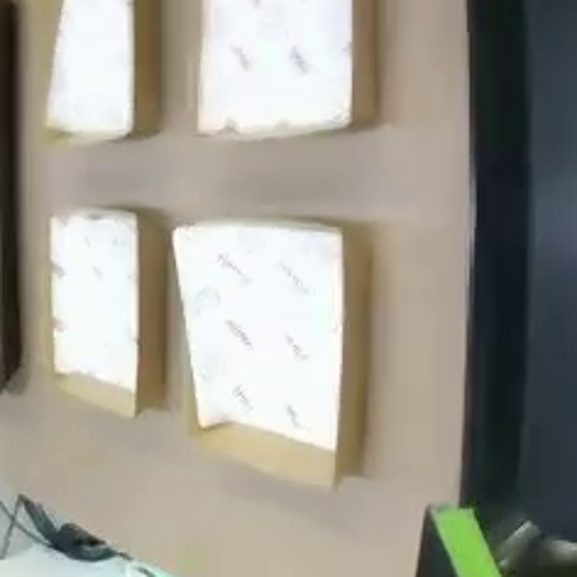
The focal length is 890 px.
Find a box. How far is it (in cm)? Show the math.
Position in the image: (272, 292)
Endpoints: (266, 471), (273, 224)
Span in pixels = √((273 - 266)² + (471 - 224)²) = 247 px
Physical span ≈ 14.8 cm
Depth = focal length × physical span / span in pixels = 890 × 14.8 / 247 = 53.3 cm
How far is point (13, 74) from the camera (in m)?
0.774
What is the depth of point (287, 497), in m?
0.546
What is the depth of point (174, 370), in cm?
62.3
